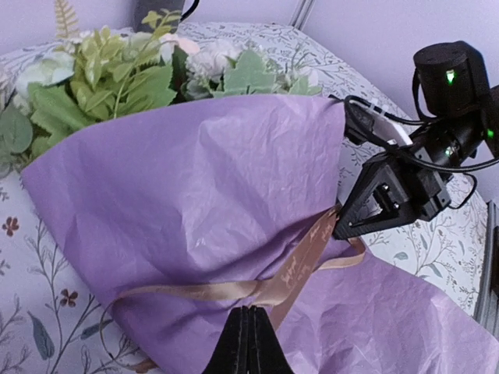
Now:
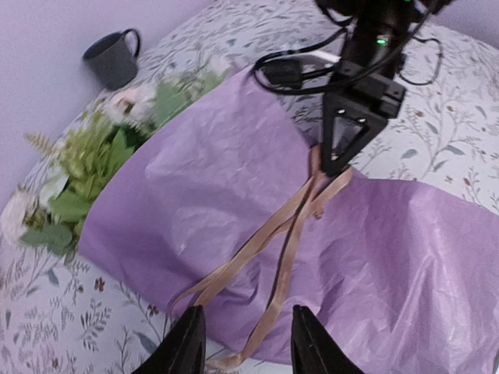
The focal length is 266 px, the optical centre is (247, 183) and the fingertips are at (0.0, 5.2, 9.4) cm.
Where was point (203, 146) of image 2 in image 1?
[268, 142]
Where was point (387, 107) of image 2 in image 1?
[429, 207]
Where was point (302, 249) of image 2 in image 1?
[305, 301]
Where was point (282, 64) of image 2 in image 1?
[362, 113]
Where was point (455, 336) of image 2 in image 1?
out of view
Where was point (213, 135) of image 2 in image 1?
[281, 138]
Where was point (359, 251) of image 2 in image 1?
[364, 324]
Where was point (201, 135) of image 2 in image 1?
[272, 130]
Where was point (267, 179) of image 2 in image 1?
[297, 214]
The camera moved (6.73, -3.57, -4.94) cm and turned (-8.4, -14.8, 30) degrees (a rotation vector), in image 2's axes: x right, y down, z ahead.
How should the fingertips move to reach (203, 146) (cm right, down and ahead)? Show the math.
Match in image 1: (268, 142)
Lens distortion: small
With the camera's turn undone = (268, 142) rotated by (8.4, 14.8, -30) degrees = (303, 76)
Shift in x = 303 - 203 = 100 px
Pixels from centre = 303 - 247 = 56 px
Depth = (focal length * move right - pixels from centre * move ahead) / shift = (266 * 6.73 - 56 * (-4.94)) / 100 = (1790.18 - (-276.64)) / 100 = 2066.82 / 100 = 20.7 cm
Right of the camera = (x - centre x) * depth / focal length = (203 - 247) * 20.7 / 266 = -3.4 cm
Down from the camera = (y - centre y) * depth / focal length = (146 - 183) * 20.7 / 266 = -2.9 cm
From the fingertips = (right, down, depth) - fingertips = (-3.4, -2.9, 20.7) - (0.0, 5.2, 9.4) = (-3.4, -8.1, 11.3) cm
Between the fingers? no
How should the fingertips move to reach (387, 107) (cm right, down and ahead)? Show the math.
Match in image 1: (429, 207)
Lens distortion: too large to triangulate
Depth by eye ≈ 19.5 cm
Right of the camera ≈ 11.7 cm
Down from the camera ≈ -6.4 cm
From the fingertips = (right, down, depth) - fingertips = (11.7, -6.4, 19.5) - (0.0, 5.2, 9.4) = (11.7, -11.6, 10.1) cm
Between the fingers? no
